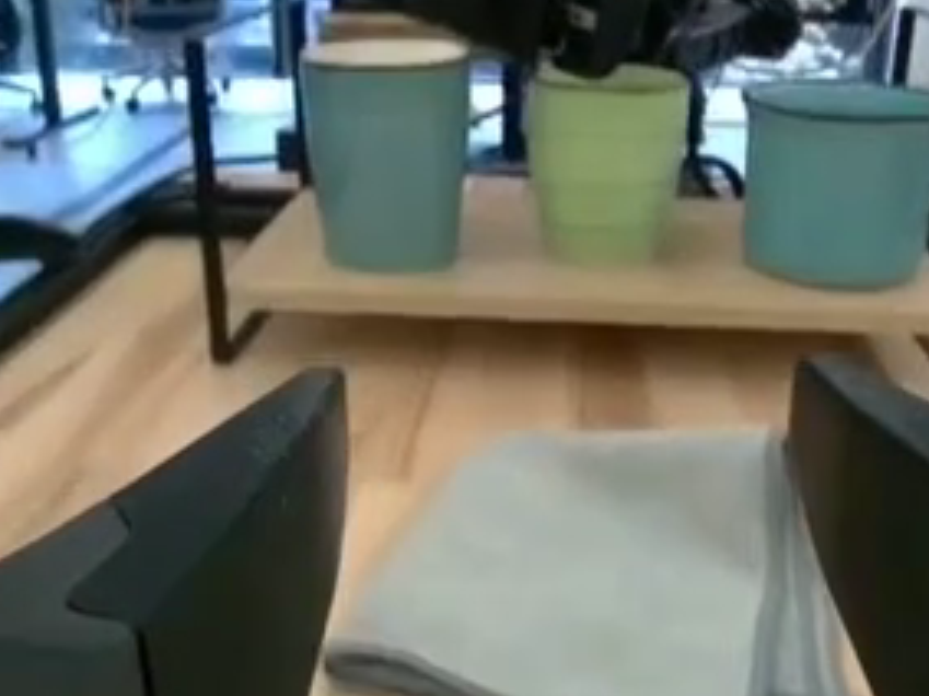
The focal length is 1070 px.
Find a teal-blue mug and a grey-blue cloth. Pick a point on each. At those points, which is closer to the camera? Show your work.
Teal-blue mug: at (385, 87), depth ≈ 55.3 cm
Grey-blue cloth: at (599, 595), depth ≈ 37.1 cm
Comparison: 37.1 < 55.3
Answer: grey-blue cloth
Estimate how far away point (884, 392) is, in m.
0.096
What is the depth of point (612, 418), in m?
0.529
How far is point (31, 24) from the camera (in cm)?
471.0
